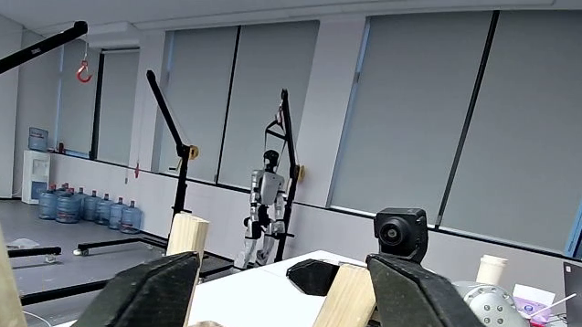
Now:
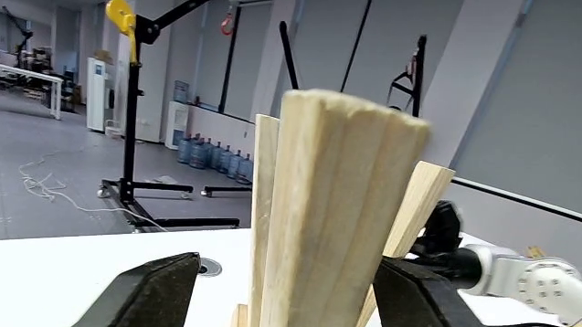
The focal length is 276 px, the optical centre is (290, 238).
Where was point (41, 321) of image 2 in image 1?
out of view
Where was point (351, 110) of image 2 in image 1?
moved
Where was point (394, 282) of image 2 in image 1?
on the gripper
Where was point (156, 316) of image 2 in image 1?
on the gripper
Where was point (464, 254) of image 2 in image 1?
hidden
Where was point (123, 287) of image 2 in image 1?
on the gripper
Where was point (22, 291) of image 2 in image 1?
out of view
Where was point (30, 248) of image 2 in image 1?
out of view
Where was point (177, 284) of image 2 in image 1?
on the gripper
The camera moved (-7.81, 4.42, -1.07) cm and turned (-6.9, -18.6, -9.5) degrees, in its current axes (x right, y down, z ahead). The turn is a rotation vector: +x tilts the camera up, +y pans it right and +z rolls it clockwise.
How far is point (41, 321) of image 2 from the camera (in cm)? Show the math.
In image 1: out of view, so can't triangulate
Depth ≈ 26.6 cm
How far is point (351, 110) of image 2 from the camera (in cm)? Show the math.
In image 1: it moved, so can't triangulate
Depth ≈ 5.7 cm
